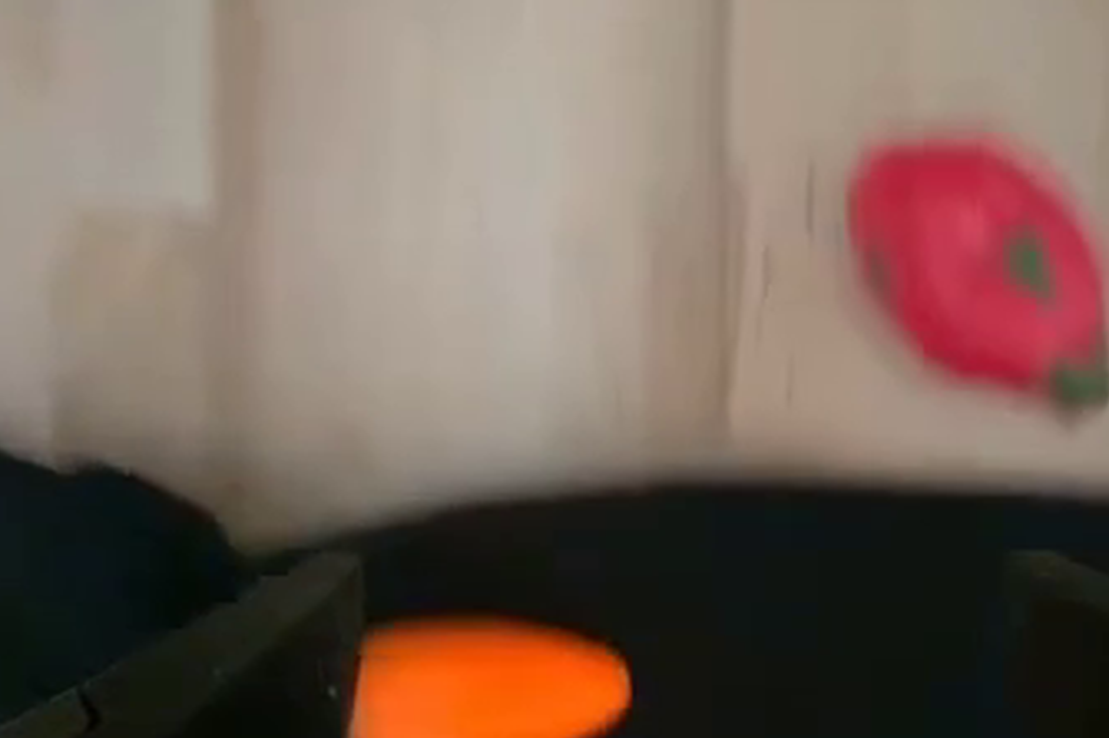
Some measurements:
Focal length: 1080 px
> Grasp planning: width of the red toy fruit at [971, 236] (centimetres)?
4.9
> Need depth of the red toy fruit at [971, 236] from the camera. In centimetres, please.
22.7
